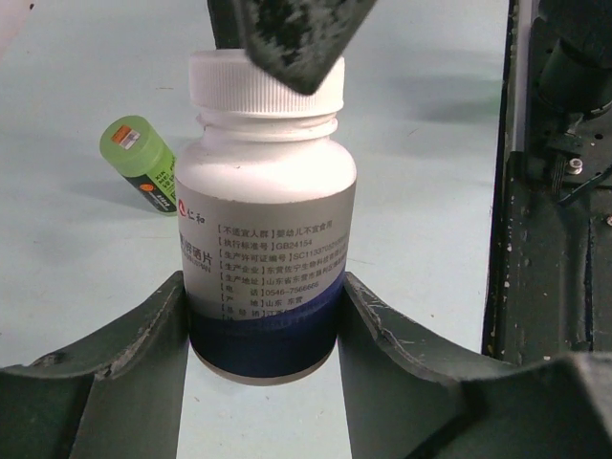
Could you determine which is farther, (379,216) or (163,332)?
(379,216)

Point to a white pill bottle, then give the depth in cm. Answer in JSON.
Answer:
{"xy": [267, 220], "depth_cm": 9.9}

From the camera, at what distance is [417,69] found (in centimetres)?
46.1

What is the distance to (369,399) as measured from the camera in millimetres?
100

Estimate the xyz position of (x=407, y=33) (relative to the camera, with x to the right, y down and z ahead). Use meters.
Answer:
(0.117, -0.227, 0.485)

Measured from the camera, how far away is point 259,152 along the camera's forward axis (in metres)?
0.098

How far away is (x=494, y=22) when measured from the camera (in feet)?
1.547

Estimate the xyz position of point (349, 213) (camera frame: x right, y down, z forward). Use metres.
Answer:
(0.012, -0.004, 0.116)

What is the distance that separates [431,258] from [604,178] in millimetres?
151

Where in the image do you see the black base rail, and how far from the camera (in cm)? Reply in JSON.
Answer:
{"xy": [555, 238], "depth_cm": 35.7}

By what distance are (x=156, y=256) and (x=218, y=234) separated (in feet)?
1.106

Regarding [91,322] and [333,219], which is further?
[91,322]

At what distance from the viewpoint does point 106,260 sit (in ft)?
1.375

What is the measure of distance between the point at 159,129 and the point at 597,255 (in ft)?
1.491

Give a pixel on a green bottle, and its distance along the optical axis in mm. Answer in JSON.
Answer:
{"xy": [140, 163], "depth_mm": 346}

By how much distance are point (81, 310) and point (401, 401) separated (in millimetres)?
408

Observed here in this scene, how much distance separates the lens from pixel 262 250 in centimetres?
10.2

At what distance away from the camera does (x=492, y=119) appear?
16.56 inches

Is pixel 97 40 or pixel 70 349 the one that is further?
pixel 97 40

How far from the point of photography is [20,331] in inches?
15.75
